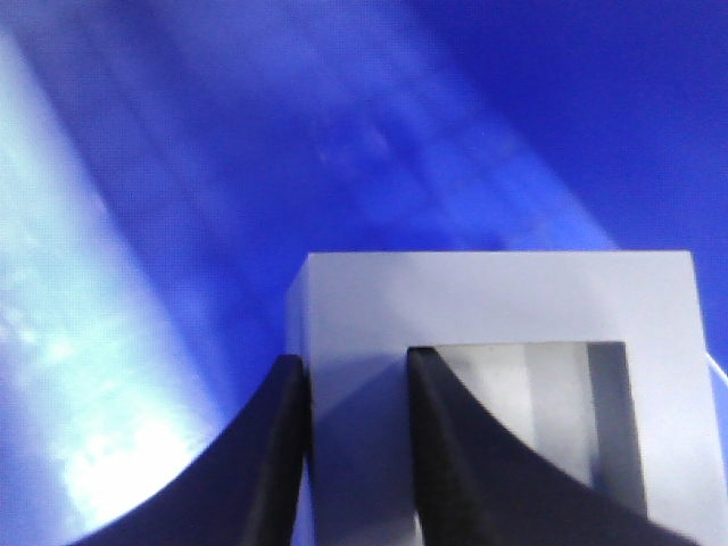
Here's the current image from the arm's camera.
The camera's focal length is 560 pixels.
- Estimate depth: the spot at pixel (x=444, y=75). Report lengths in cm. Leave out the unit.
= 28.0
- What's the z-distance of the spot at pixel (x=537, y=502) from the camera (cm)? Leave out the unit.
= 6.7
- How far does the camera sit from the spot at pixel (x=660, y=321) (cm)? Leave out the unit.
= 12.6
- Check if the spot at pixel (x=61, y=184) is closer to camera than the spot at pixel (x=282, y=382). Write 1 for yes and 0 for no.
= 0
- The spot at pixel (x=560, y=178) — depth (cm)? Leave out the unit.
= 25.7
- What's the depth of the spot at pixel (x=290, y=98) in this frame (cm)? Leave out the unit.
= 27.0
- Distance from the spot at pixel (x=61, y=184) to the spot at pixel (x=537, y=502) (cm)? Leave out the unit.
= 23.7
